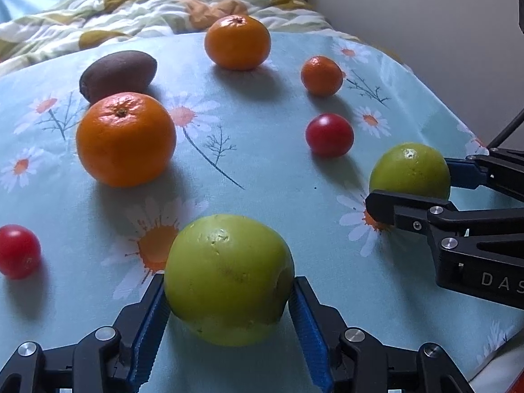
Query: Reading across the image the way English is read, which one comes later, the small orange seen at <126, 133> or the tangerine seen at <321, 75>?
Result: the tangerine
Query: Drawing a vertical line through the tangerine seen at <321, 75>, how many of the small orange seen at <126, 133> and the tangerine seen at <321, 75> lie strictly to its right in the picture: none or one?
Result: none
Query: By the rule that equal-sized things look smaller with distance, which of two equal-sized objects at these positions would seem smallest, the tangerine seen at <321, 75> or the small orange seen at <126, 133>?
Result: the tangerine
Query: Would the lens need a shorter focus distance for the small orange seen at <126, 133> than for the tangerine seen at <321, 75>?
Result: yes
